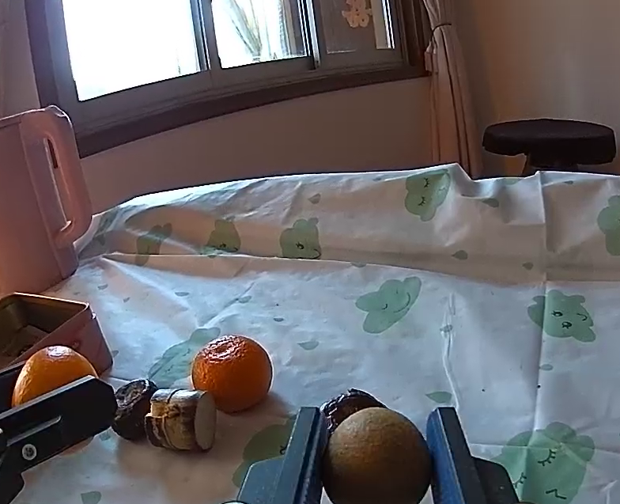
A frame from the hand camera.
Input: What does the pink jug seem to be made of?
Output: Plastic
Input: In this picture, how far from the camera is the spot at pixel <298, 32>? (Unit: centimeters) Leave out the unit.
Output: 187.2
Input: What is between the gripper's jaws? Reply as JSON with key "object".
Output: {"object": "round brown fruit"}
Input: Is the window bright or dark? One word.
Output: Bright
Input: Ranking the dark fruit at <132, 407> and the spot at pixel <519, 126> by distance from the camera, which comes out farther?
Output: spot at pixel <519, 126>
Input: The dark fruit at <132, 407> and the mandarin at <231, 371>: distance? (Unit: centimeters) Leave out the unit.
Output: 6.1
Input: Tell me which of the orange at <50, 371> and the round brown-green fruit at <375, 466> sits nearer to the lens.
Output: round brown-green fruit
